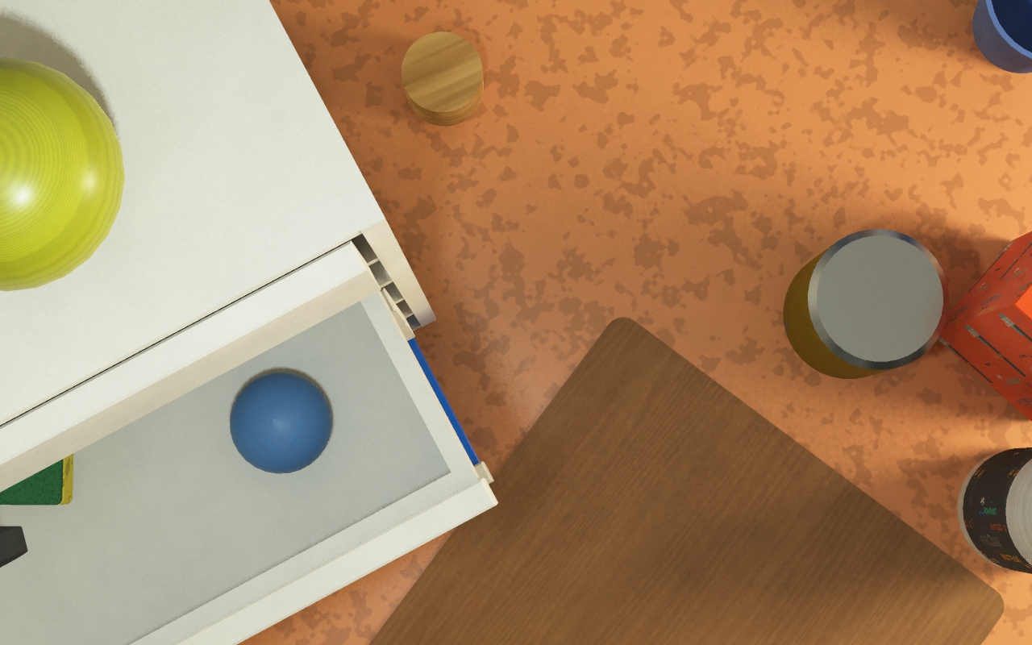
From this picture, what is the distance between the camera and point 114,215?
0.694 meters

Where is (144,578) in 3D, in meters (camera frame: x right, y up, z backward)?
(-0.160, -0.110, -0.898)

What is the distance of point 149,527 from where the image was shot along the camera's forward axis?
899 millimetres

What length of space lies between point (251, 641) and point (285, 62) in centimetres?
53.2

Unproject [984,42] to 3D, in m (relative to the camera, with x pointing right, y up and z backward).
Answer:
(0.264, 0.158, -1.177)

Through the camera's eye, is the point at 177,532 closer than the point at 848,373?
Yes

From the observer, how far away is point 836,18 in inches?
47.60

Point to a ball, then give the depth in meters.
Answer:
[280,422], 0.860 meters

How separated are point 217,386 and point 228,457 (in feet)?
0.102

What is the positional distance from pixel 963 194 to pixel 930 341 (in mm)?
148

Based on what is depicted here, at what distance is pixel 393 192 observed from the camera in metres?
1.202

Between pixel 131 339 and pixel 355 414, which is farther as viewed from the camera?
pixel 355 414

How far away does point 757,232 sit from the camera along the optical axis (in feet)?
3.937

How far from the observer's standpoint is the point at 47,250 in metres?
0.671

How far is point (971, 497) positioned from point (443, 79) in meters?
0.372

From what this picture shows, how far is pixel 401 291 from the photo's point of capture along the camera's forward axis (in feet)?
3.173

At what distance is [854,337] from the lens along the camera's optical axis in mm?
1085

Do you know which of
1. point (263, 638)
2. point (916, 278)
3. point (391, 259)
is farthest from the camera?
point (263, 638)
